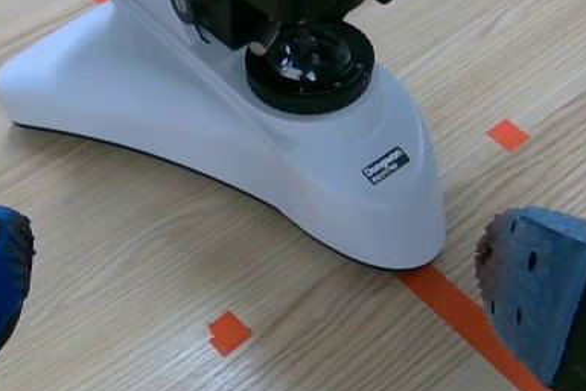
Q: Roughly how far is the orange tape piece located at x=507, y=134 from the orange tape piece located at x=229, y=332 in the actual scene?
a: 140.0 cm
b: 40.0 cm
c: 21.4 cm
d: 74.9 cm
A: c: 21.4 cm
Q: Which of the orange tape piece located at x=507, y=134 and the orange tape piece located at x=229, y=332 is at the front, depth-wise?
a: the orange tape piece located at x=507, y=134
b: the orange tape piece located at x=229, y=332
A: b: the orange tape piece located at x=229, y=332
